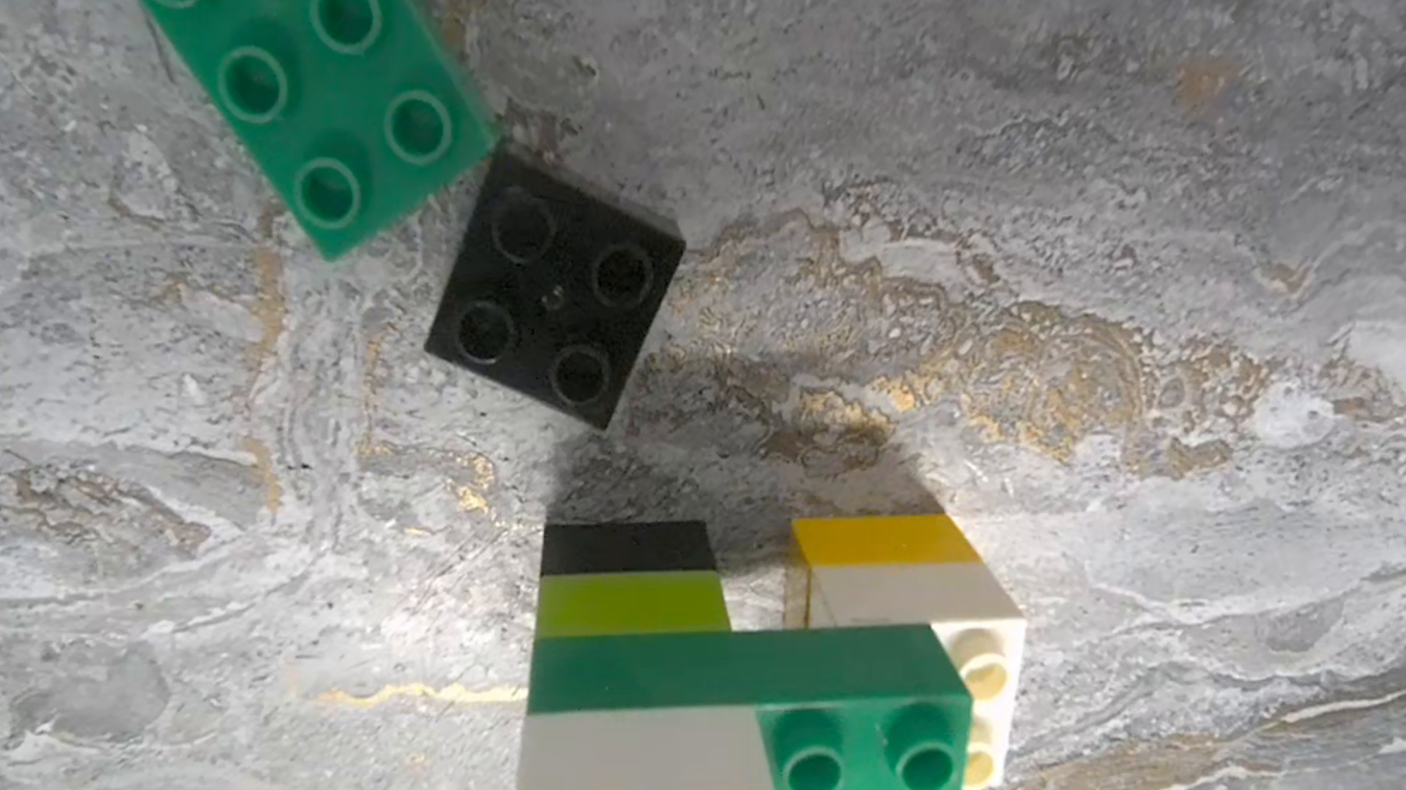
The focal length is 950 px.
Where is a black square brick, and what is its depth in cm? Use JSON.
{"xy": [565, 270], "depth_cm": 14.6}
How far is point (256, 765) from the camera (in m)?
0.20
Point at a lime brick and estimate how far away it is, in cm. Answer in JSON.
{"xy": [585, 606], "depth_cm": 15.5}
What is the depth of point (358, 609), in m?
0.19
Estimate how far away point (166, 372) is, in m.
0.17
